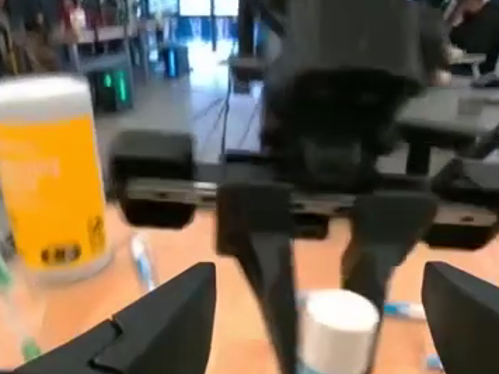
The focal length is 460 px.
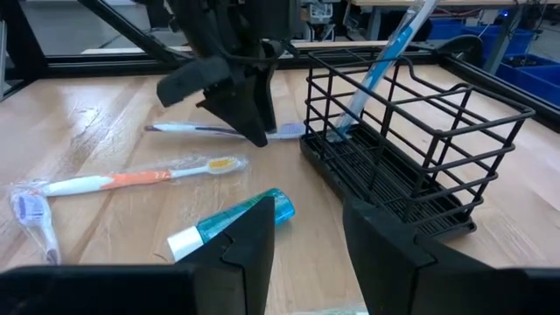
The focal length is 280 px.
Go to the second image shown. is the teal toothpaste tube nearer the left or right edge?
left

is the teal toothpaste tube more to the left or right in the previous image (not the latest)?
right

